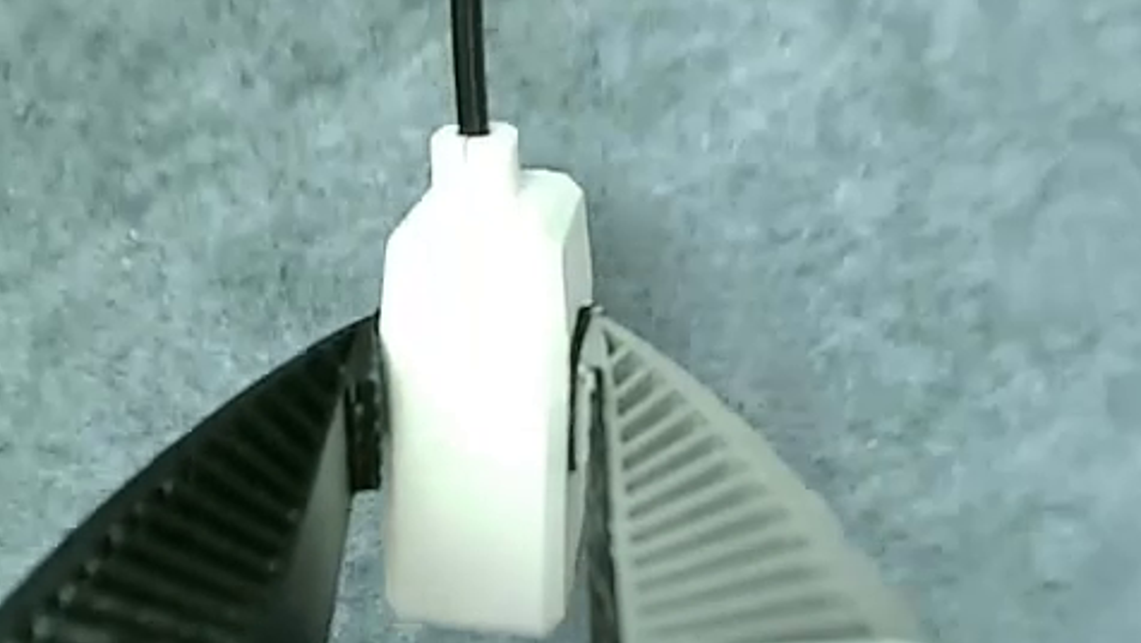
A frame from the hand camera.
Tell me the width of the white plug at x=483, y=394 in the real world. Report lengths in millimetres. No need to be exact. Leave out the unit. Answer: 22
I need the length of the white plug at x=483, y=394. Report lengths in millimetres. No need to be exact. Leave out the unit. Answer: 61
